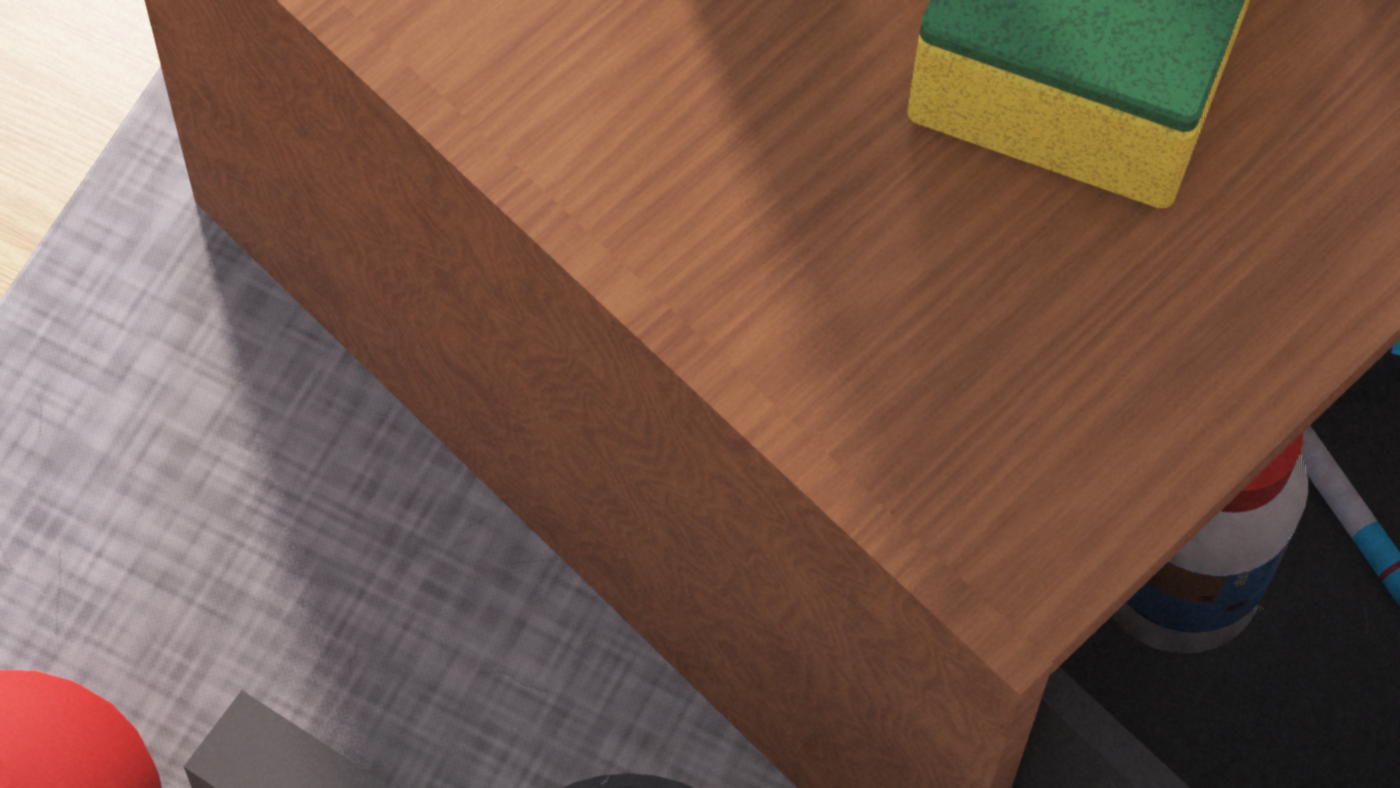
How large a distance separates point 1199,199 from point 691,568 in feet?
0.497

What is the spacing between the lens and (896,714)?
2.390ft

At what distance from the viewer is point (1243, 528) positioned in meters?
0.772

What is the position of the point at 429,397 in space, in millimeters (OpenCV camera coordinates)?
(-70, 1, 849)

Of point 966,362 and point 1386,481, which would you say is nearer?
point 966,362

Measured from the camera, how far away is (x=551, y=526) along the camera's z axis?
0.842 meters

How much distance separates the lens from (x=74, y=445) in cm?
86.7

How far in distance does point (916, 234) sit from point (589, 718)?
193 mm

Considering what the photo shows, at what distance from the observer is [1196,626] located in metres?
0.817

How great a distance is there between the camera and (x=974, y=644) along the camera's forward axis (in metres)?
0.664

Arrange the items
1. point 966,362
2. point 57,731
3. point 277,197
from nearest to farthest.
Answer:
1. point 966,362
2. point 57,731
3. point 277,197

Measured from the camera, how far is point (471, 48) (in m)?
0.720

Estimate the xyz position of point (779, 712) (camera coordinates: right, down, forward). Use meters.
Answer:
(0.019, 0.077, 0.798)

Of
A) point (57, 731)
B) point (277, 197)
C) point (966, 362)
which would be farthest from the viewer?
point (277, 197)

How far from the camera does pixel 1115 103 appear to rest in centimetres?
67.5

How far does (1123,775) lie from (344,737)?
22.7cm

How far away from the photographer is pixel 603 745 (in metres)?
0.835

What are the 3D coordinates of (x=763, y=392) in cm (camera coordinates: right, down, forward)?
(1.3, 0.0, 68.7)

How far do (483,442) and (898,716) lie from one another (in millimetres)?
159

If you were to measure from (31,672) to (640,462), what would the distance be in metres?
0.160

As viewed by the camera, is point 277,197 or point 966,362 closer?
point 966,362

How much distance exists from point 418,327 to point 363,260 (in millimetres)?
21
